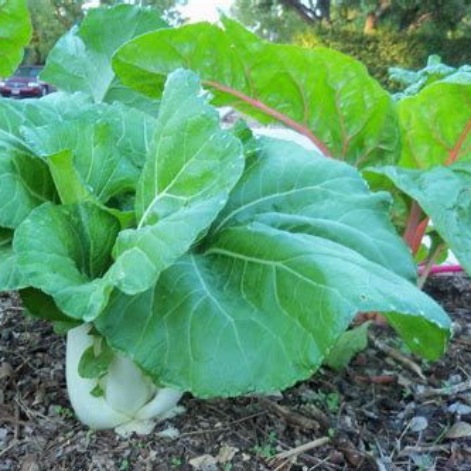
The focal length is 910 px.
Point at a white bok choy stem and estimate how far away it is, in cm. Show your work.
Position in the image: (118, 392)
Edge pixels: (67, 358), (163, 419)
Size in pixels = sqrt((163 - 67)**2 + (419 - 358)**2) = 114 px
True size ~ 7.8 cm
Distance = focal length * true size / size in pixels = 910 * 7.8 / 114 = 62.3 cm
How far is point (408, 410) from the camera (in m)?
0.699
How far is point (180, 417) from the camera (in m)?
0.655
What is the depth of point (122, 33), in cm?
78.4
